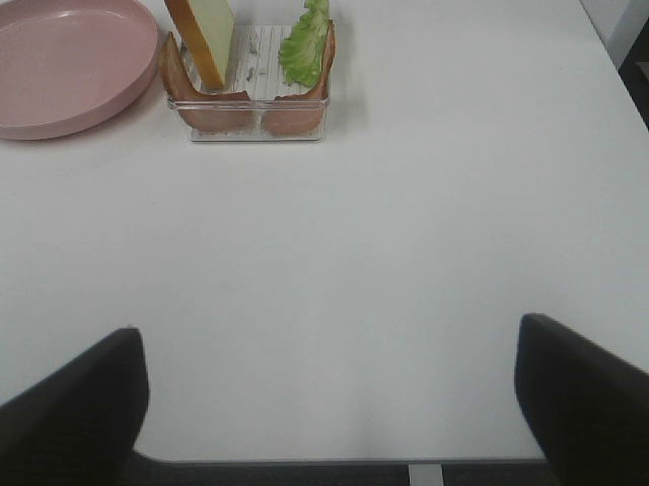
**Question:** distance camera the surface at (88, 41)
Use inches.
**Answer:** 20.6 in

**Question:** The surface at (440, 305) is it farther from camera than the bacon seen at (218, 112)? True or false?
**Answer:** false

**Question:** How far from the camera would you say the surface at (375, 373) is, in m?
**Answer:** 0.327 m

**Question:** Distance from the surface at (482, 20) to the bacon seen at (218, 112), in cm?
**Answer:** 30.4 cm

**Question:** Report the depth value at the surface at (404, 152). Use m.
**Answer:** 0.435 m

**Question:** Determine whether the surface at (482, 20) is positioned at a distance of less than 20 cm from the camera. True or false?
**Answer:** false

